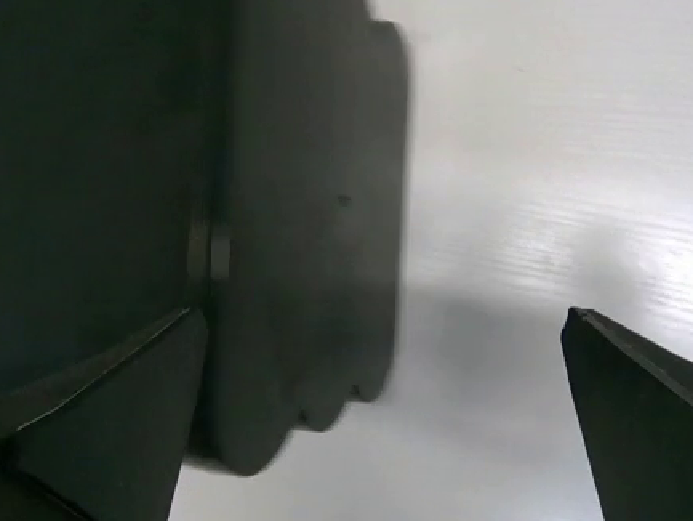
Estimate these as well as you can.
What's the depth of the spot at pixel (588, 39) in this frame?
32.1 cm

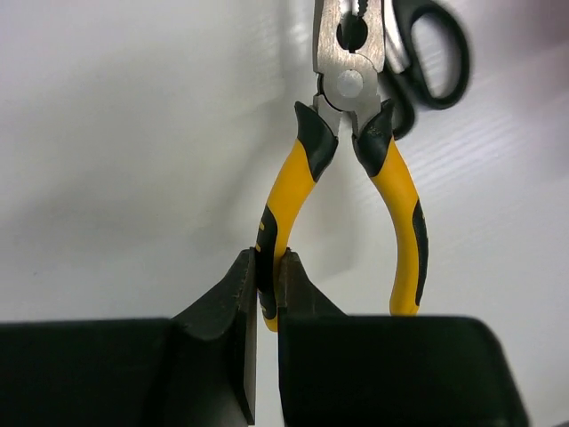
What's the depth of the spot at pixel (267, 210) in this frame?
13.4 cm

